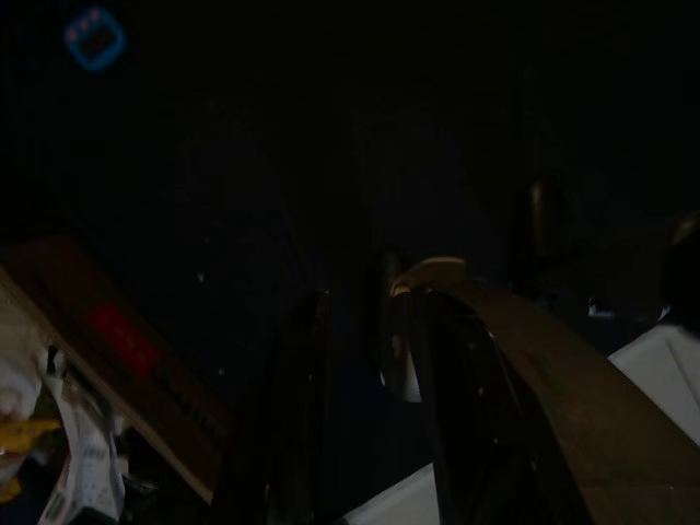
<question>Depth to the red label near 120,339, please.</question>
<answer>526 millimetres.</answer>
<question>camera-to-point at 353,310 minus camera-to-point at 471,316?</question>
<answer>572 millimetres.</answer>
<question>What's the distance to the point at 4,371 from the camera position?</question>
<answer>415 millimetres.</answer>
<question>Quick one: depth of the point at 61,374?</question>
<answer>427 millimetres.</answer>
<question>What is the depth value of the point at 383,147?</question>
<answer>611 millimetres.</answer>
